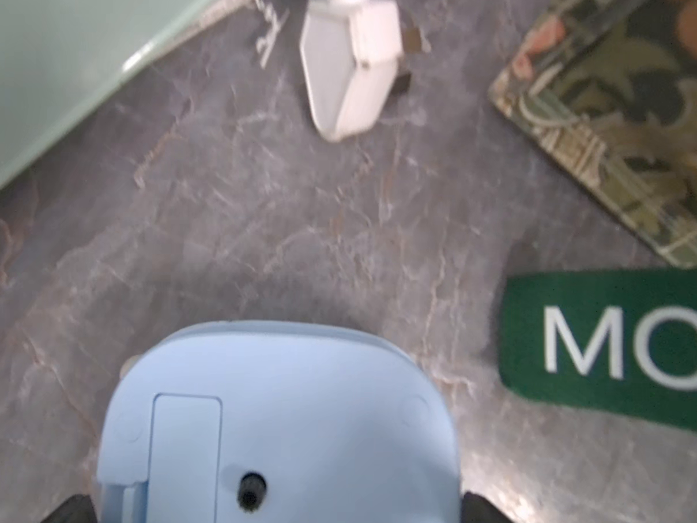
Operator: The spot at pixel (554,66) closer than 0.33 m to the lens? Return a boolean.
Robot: True
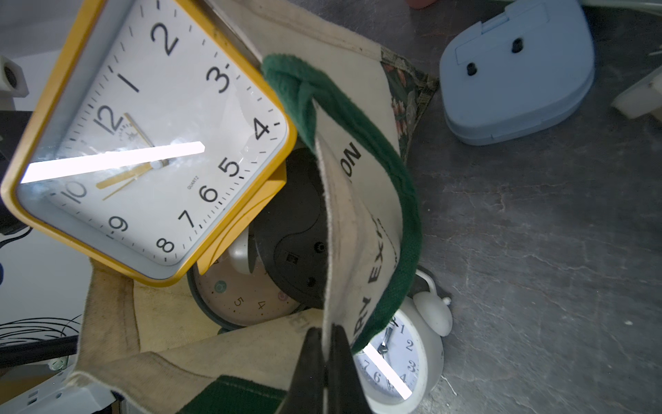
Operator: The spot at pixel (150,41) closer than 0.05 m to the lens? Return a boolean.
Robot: False
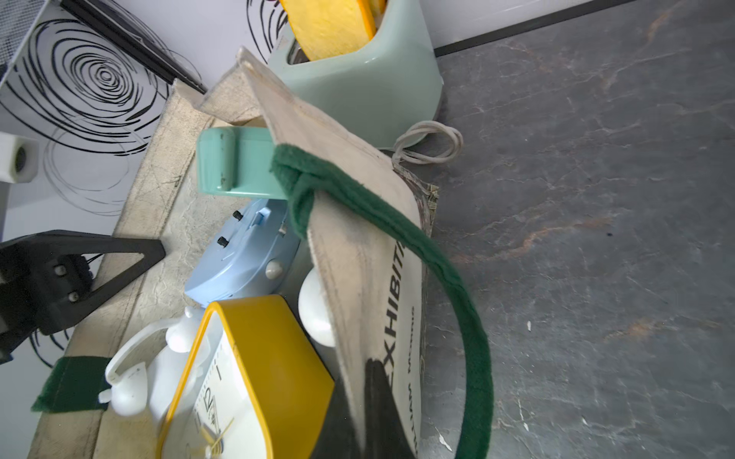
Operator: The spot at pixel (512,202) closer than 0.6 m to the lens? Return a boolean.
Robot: True
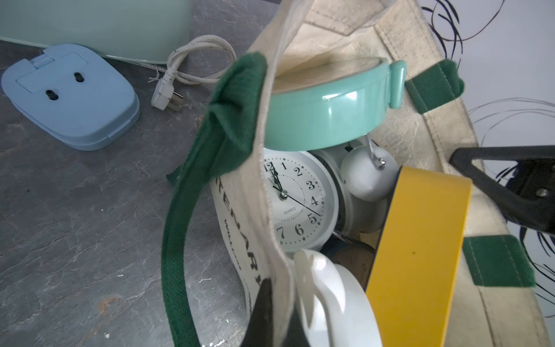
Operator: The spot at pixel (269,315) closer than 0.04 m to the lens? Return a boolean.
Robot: False
